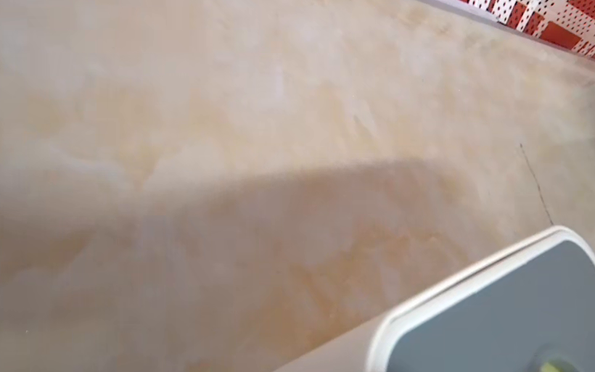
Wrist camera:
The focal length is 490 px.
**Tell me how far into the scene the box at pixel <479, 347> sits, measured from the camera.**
About 11 centimeters from the camera.

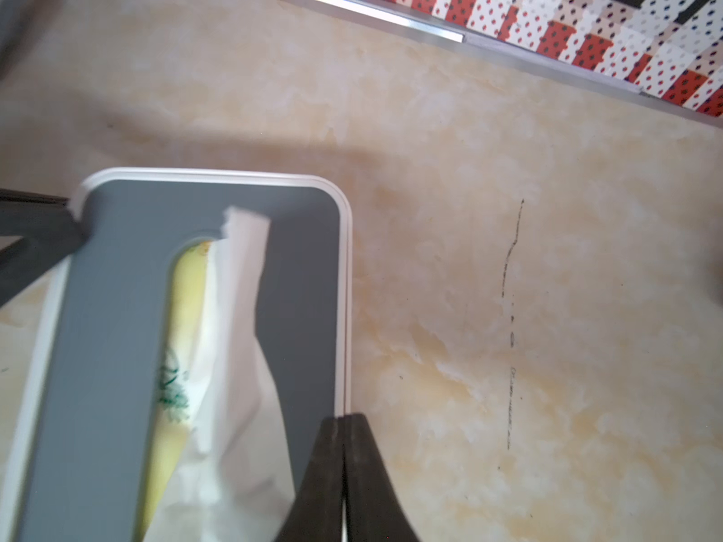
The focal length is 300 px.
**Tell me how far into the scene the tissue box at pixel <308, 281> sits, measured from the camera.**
About 13 centimeters from the camera.

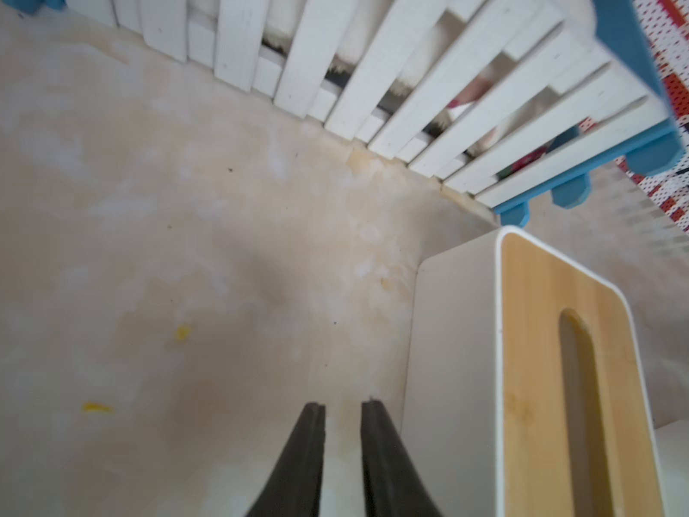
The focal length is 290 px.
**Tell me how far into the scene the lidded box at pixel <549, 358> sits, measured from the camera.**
About 13 centimeters from the camera.

